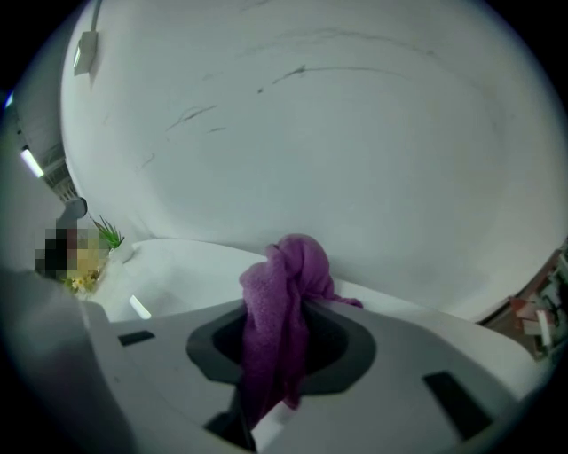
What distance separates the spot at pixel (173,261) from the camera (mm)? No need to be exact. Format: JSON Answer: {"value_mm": 194}
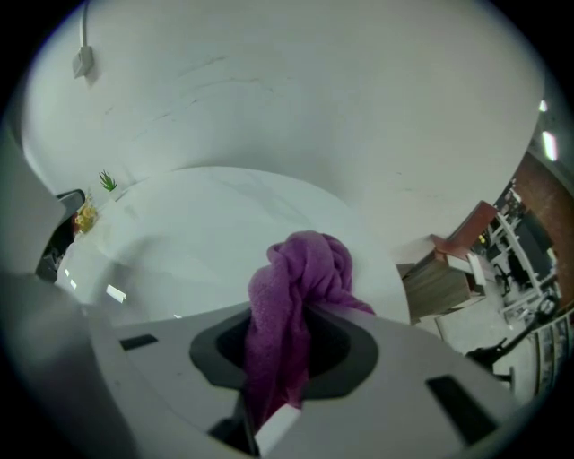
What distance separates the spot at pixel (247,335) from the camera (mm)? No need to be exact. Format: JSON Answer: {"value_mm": 68}
